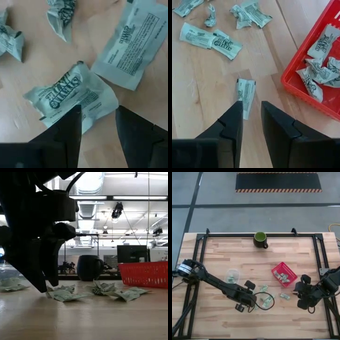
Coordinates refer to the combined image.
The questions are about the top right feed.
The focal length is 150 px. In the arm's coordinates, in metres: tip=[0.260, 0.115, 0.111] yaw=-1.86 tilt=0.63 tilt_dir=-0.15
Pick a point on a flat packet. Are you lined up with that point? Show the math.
Flat packet: at (245, 95)
Going straight down, the gripper lands at: (256, 117)
Gap right in the picture: about -0.015 m
Gap up in the picture: about 0.032 m
Picture right, in the arm's axes = (cos(yaw), sin(yaw)) = (cos(-1.86), sin(-1.86)) = (-0.285, -0.958)
Picture up, in the arm's axes = (-sin(yaw), cos(yaw)) = (0.958, -0.285)
Move = gap right * picture right + gap up * picture up = -0.015 * (-0.285, -0.958) + 0.032 * (0.958, -0.285) = (0.035, 0.005) m
New position = tip + move = (0.260, 0.115) + (0.035, 0.005) = (0.295, 0.120) m
Length of the move = sqrt(0.035^2 + 0.005^2) = 0.035 m
Lined up (within 0.02 m)? 0.035 >= 0.02, so no
